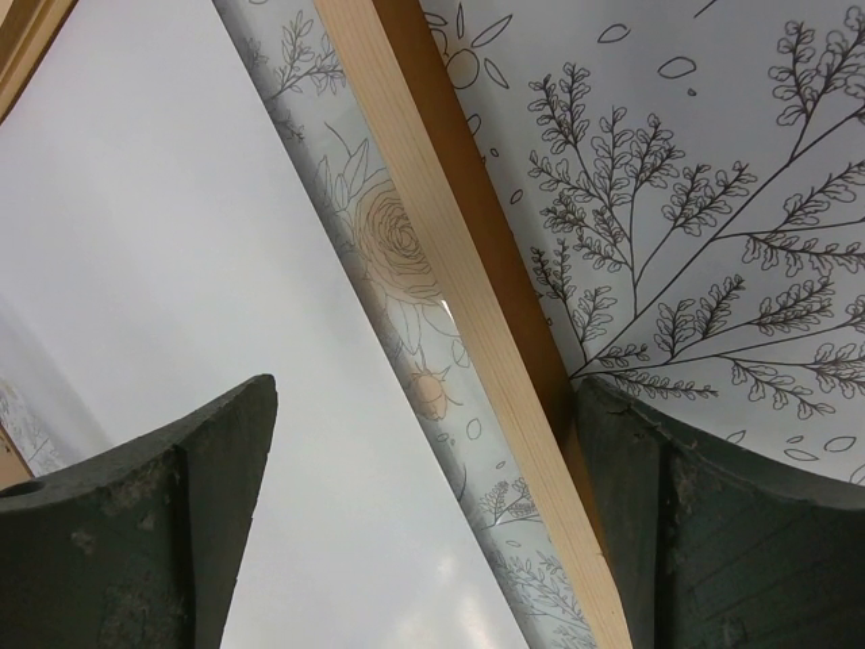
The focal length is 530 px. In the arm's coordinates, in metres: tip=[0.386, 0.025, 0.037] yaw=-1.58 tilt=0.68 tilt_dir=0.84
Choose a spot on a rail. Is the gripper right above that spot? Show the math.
Rail: at (446, 257)
Spot straight below the gripper: (464, 351)
Offset right in the image ≈ 0.005 m, ignoring height (the point only appears left of the landing spot because of the viewpoint)
Offset up in the image ≈ 0.038 m
Image right, in the arm's axes = (cos(yaw), sin(yaw)) = (cos(-1.58), sin(-1.58)) = (-0.009, -1.000)
Image up, in the arm's axes = (-sin(yaw), cos(yaw)) = (1.000, -0.009)
Move = offset right × image right + offset up × image up = 0.005 × (-0.009, -1.000) + 0.038 × (1.000, -0.009) = (0.038, -0.005) m
Target = tip + move = (0.386, 0.025) + (0.038, -0.005) = (0.424, 0.020) m
Distance to move = √(0.038² + (-0.005)²) = 0.038 m
Lined up (within 0.02 m)? 0.038 ≥ 0.02, so no
